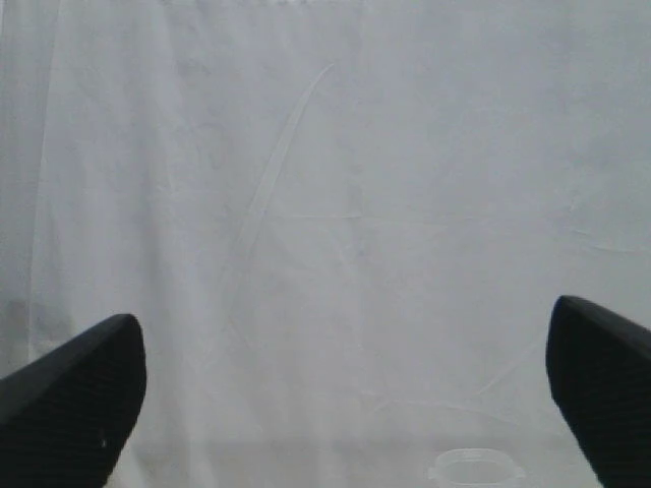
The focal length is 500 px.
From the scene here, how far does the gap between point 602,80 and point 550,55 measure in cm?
7.4

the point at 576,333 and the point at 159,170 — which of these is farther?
the point at 159,170

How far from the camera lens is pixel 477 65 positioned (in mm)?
708

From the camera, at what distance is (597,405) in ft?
0.329

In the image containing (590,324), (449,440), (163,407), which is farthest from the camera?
(163,407)

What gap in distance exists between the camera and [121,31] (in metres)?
0.844

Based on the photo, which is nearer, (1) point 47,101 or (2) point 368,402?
(2) point 368,402

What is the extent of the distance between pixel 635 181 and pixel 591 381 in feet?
2.163

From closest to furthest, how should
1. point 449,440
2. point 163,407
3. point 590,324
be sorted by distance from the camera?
point 590,324 → point 449,440 → point 163,407

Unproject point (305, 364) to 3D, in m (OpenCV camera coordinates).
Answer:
(-0.028, 0.211, 0.752)

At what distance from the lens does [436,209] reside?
0.710 meters

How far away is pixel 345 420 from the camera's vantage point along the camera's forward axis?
0.737 metres

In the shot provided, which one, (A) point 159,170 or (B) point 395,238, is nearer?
(B) point 395,238

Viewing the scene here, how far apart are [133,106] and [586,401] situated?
2.803 feet

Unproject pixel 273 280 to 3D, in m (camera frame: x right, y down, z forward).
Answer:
(-0.079, 0.086, 0.767)

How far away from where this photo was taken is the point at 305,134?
2.507ft

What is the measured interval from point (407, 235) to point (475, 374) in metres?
0.212

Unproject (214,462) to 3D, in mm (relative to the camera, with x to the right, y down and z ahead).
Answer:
(-172, 371, 786)

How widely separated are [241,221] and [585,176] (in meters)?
0.492

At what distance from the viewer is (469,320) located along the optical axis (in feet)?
2.284

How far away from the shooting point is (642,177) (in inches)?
25.72

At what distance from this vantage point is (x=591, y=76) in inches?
26.46

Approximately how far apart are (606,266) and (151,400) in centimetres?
70.4
